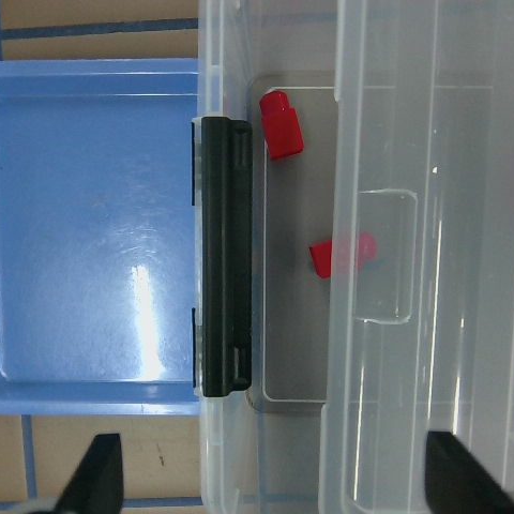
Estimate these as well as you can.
Would the gripper have to move left or right to meet the small red plastic block at [280, 117]? -> Right.
What would it take, sideways and vertically, for the arm to point at the shallow blue plastic tray at [72, 211]? Roughly is fine. -> 0.18 m to the left, 0.07 m up.
Approach-axis distance from fingertips to the small red plastic block at [280, 117], please. Roughly is fine. -> 0.29 m.
In the image, to point at the small red plastic block at [280, 117], up or down for the end effector? -> Up.
In the approach direction, what's the distance between the fingertips and the shallow blue plastic tray at [72, 211]? Roughly is fine. -> 0.34 m.
